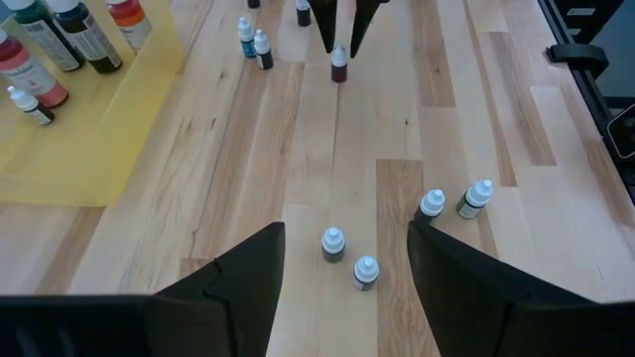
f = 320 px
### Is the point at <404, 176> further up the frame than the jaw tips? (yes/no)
Yes.

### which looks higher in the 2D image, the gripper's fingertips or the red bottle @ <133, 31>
The red bottle @ <133, 31>.

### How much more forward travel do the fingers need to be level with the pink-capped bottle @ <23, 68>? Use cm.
26.1

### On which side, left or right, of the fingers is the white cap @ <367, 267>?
right

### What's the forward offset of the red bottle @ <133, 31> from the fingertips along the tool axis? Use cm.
31.8

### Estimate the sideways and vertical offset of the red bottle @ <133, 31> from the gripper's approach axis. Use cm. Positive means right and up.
(-23.2, 9.4)

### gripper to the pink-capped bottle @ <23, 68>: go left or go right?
left

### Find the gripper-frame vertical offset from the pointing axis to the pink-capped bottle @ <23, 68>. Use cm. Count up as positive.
5.3

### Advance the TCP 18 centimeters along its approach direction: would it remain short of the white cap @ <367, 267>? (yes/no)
No.

